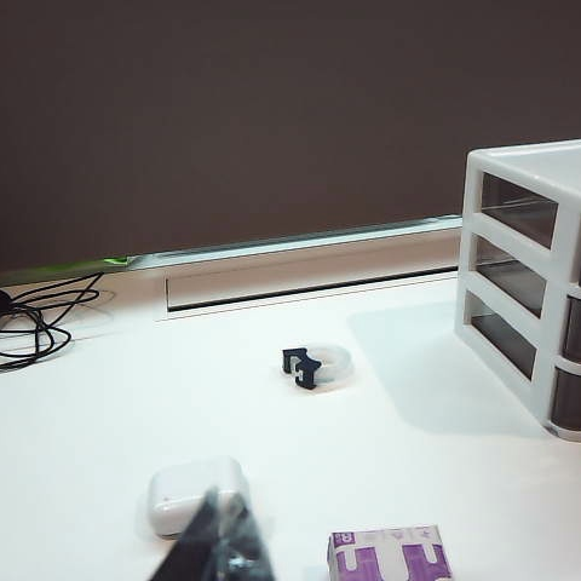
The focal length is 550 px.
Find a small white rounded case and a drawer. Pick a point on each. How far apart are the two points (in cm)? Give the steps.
Small white rounded case: pixel (197, 494), depth ≈ 30.9 cm
Drawer: pixel (565, 285), depth ≈ 33.2 cm
Gap in the image plane ≈ 24.8 cm
Depth gap = 33.2 − 30.9 = 2.3 cm
Straight-line distance = √(gap in the image plane² + depth gap²) = √(24.8² + 2.3²) = 24.9 cm
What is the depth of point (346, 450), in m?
0.364
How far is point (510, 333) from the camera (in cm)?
41.9
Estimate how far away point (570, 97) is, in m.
0.687
